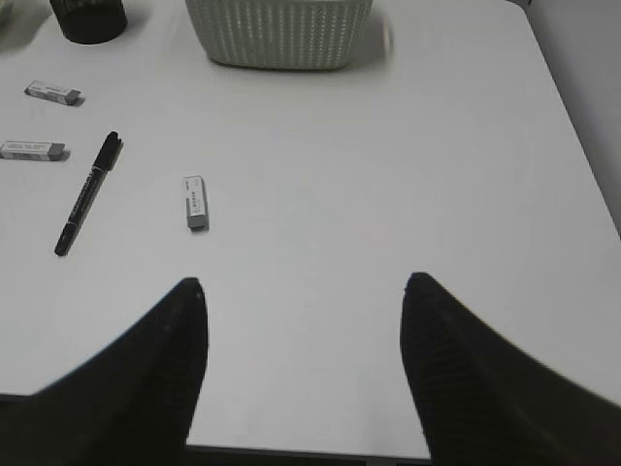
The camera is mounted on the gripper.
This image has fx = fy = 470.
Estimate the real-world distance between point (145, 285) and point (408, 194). 24.0 cm
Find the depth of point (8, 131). 47.1 cm
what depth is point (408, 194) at 43.7 cm
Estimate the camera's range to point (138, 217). 41.3 cm
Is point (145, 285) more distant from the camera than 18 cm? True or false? true
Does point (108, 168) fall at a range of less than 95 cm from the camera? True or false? true
